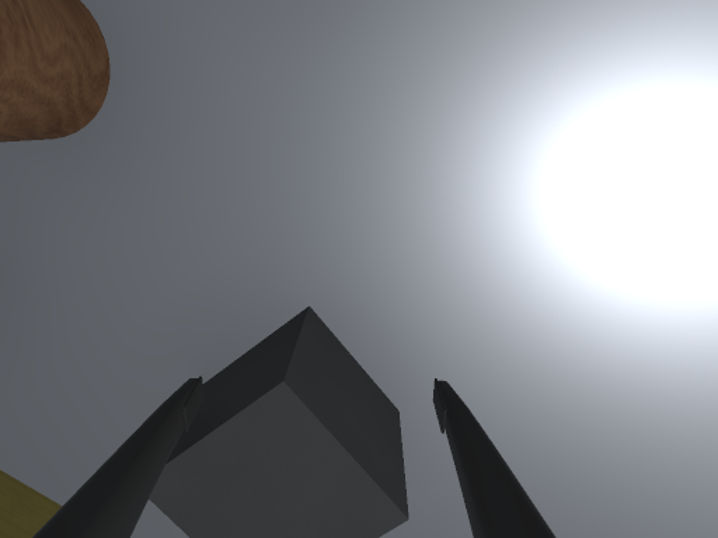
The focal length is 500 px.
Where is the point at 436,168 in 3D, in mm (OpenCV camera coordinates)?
(27, -34, 170)

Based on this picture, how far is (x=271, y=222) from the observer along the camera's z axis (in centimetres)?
17.7

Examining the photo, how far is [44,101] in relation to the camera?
0.14 m

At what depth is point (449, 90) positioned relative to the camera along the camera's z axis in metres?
0.16

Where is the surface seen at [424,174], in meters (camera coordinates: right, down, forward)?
(0.022, -0.033, 0.171)

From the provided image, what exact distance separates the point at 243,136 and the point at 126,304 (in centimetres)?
7.8

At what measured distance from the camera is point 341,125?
0.17m

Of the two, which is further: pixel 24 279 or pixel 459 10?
pixel 24 279

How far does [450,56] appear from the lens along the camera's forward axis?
0.16m

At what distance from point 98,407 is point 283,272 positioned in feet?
0.32

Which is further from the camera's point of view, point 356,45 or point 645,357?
point 645,357

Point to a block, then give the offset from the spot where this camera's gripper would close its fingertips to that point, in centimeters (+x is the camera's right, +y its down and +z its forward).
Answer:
[289,446], offset (-0.6, 1.1, -2.3)

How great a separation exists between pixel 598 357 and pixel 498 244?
0.198ft

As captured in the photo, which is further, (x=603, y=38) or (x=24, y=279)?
(x=24, y=279)

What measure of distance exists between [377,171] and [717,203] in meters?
0.12

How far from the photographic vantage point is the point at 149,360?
0.20m

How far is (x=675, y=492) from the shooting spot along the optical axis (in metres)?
0.21

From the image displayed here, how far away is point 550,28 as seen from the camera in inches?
6.19
